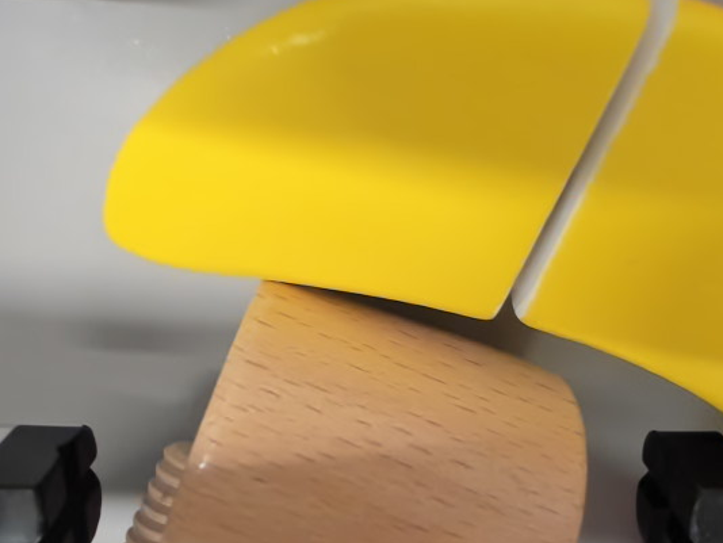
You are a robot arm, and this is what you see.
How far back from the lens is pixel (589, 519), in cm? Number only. 12.2
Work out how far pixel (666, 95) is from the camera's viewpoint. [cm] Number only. 6.6
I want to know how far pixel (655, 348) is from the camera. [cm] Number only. 8.2
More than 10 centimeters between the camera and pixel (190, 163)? no
